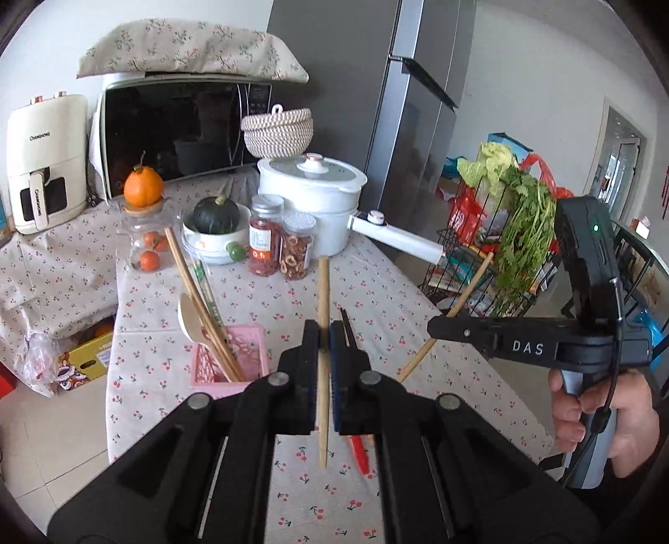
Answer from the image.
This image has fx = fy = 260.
Operator: Quick one: the spot at (x=159, y=219) or the spot at (x=458, y=221), which is farther out from the camera?
a. the spot at (x=159, y=219) b. the spot at (x=458, y=221)
Robot: b. the spot at (x=458, y=221)
Operator: What depth would a depth sensor at the camera report for the spot at (x=278, y=349)?
a. 10.4 cm b. 35.9 cm c. 19.3 cm
Robot: b. 35.9 cm
Operator: Camera distance of the spot at (x=139, y=97)?
a. 33.3 cm b. 17.3 cm
Robot: a. 33.3 cm
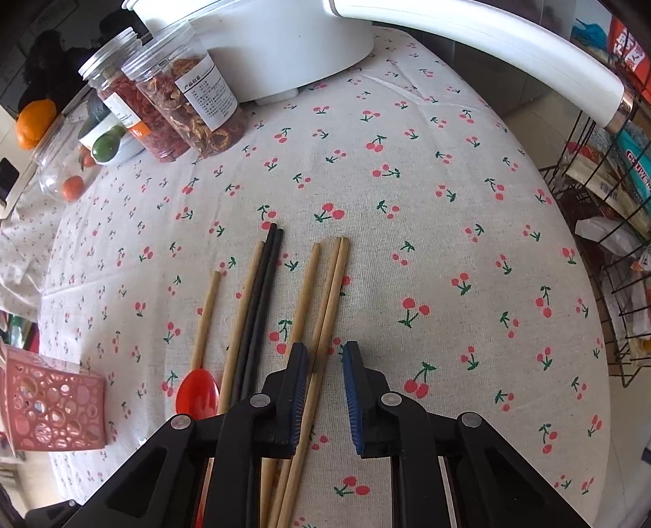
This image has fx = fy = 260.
Operator: Quick one: the spot at (x=436, y=282) or the spot at (x=211, y=270), which is farther out from the camera?
a. the spot at (x=211, y=270) b. the spot at (x=436, y=282)
Robot: a. the spot at (x=211, y=270)
Operator: What depth would a depth sensor at the camera report for the spot at (x=379, y=264)?
a. 21.4 cm b. 13.6 cm
Robot: b. 13.6 cm
Operator: Camera distance of the spot at (x=443, y=95)?
a. 17.9 cm b. 57.2 cm c. 38.8 cm d. 26.4 cm
Robot: a. 17.9 cm
